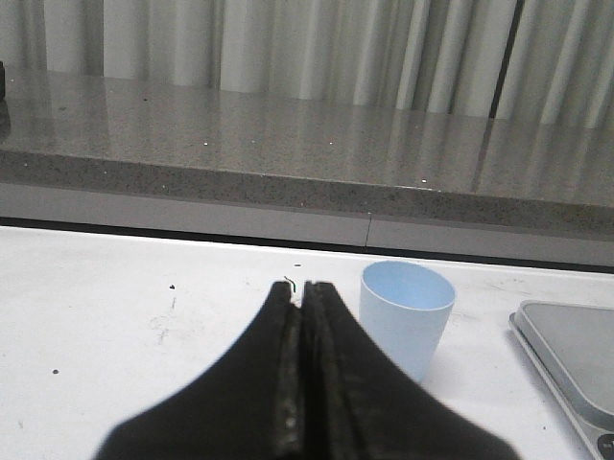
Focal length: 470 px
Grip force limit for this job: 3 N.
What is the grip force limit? The grip force limit is 3 N.
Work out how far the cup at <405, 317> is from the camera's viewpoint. approx. 35.2 centimetres
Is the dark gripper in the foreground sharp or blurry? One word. Blurry
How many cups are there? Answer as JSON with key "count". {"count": 1}
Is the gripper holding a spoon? No, there is no spoon in the gripper.
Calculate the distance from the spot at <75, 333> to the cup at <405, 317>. approx. 27.7 centimetres
